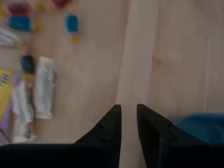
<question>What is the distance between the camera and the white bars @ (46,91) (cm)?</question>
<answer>20.2 cm.</answer>
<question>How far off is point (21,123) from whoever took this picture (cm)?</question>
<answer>19.4 cm.</answer>
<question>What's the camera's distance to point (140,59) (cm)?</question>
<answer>22.9 cm.</answer>
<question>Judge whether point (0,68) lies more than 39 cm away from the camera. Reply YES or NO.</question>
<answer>NO.</answer>
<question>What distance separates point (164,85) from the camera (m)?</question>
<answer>0.227 m.</answer>
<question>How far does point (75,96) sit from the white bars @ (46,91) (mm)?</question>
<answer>39 mm.</answer>
